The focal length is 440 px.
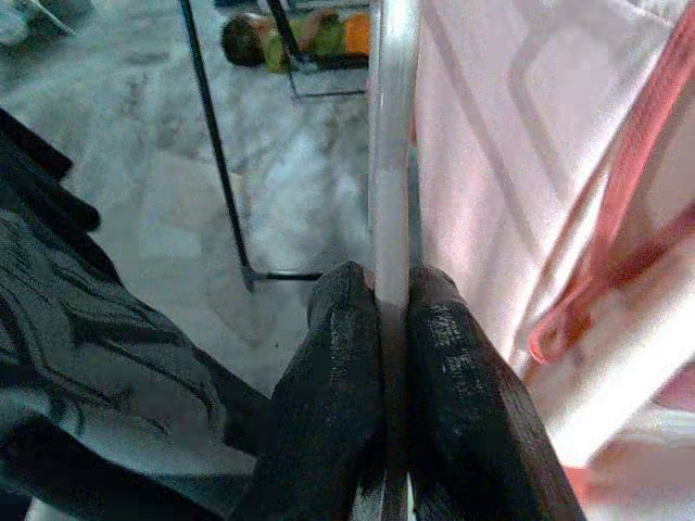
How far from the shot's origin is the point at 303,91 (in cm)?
108.7

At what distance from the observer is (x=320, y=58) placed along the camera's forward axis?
1085 millimetres

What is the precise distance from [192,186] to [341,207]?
34.1 cm

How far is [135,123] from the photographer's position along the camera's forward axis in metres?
1.107

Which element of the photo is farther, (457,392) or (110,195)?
(110,195)

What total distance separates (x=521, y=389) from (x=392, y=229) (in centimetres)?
3.4

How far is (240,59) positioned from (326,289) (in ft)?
4.037

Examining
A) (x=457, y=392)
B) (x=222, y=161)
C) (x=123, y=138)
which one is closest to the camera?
(x=457, y=392)

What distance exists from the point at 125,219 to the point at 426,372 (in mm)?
1008

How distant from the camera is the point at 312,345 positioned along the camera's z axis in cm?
6.6

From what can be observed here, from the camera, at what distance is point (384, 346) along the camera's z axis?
75 mm

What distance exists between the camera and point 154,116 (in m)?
1.111

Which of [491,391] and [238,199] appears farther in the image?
[238,199]

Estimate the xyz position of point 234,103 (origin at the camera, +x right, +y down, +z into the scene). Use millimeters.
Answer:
(-282, -382, 1100)

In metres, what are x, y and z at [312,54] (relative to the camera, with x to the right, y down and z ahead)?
(-0.085, -0.495, 1.079)

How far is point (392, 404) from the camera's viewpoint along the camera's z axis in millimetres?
73

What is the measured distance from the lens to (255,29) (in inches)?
43.00

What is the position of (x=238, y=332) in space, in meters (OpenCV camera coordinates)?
(-0.195, 0.138, 0.793)

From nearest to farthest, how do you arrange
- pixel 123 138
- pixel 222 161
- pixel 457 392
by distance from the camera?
1. pixel 457 392
2. pixel 222 161
3. pixel 123 138

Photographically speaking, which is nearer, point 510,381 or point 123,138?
point 510,381

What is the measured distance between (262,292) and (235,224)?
0.144 metres

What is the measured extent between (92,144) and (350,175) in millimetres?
657

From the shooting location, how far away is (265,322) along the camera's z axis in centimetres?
79.6
